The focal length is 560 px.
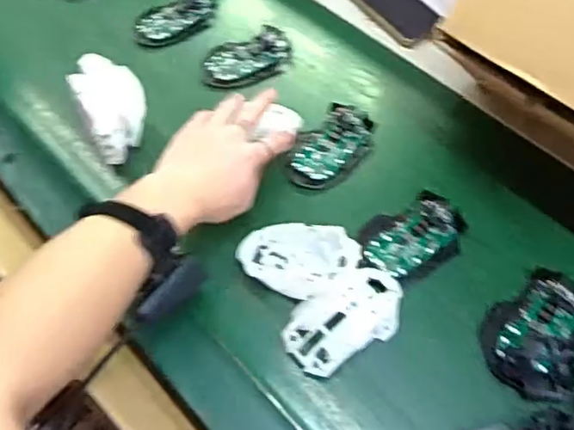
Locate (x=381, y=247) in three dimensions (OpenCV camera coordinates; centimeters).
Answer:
(9.0, 3.1, 53.7)

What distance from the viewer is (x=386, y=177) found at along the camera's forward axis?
59.5 centimetres

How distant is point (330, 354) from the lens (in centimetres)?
47.1

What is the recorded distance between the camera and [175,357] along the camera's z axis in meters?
0.48

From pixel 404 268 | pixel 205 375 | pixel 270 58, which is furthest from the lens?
pixel 270 58

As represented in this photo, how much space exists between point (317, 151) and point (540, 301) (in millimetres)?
262

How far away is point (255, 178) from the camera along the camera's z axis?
524 mm

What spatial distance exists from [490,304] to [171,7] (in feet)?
1.72

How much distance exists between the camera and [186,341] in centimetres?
48.7

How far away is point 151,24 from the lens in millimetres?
711

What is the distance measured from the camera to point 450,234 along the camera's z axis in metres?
0.55

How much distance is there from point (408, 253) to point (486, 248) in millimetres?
79

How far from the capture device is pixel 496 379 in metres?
0.48

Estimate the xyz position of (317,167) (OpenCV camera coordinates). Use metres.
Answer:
(0.032, -0.050, 0.591)

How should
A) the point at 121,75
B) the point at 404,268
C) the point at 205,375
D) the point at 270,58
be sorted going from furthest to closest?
the point at 270,58, the point at 121,75, the point at 404,268, the point at 205,375

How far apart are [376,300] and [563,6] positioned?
0.28 meters

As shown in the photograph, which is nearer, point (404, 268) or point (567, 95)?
point (567, 95)

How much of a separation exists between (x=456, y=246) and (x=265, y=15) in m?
0.40

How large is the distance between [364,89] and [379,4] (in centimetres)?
16.4

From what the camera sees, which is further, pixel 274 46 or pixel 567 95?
pixel 274 46

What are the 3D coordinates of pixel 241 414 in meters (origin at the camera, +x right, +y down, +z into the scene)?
(-0.038, 0.166, 0.469)

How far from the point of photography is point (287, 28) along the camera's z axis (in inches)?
28.44

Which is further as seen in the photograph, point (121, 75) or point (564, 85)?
point (121, 75)
